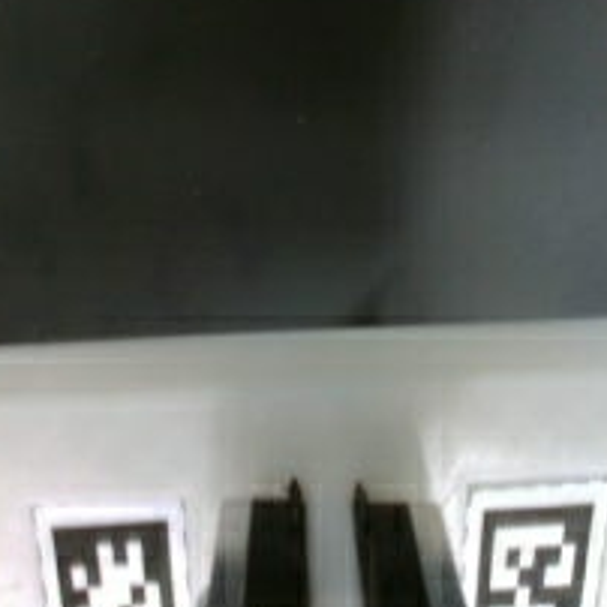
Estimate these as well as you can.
(1) Find the depth of point [605, 217].
A: 15.3cm
B: 33.4cm
Solution: A
(2) Depth estimate for point [428, 85], please.
A: 29.3cm
B: 14.6cm
Solution: B
(3) Report the depth value at point [223, 76].
A: 14.8cm
B: 8.9cm
Solution: A
(4) How distant is point [428, 85] from point [605, 217]?
A: 6.3cm
B: 2.1cm
C: 3.7cm
Solution: A
(5) depth from camera for point [229, 241]
A: 16.0cm
B: 8.1cm
C: 11.4cm
D: 5.8cm
Solution: A
(6) point [1, 241] further than 10cm from cam
A: Yes
B: No
Solution: A
(7) What's the distance from my viewpoint to point [88, 55]?
A: 7.0cm
B: 31.2cm
C: 14.8cm
Solution: C
